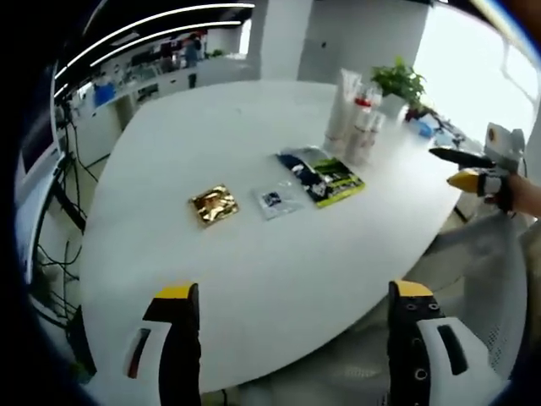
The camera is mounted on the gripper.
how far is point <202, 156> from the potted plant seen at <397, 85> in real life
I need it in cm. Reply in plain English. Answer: The distance of the potted plant seen at <397, 85> from point <202, 156> is about 100.8 centimeters.
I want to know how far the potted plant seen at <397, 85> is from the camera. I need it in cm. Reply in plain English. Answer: From the viewpoint of this photo, the potted plant seen at <397, 85> is 66.5 centimeters away.
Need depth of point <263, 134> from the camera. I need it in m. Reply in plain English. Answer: Along the camera's viewing axis, point <263, 134> is 0.401 meters out.
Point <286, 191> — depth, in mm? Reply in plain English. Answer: The distance between the lens and point <286, 191> is 283 millimeters.
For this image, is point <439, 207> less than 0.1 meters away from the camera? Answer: no
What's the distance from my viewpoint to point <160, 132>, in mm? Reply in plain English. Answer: From where the picture was taken, point <160, 132> is about 385 millimeters away.
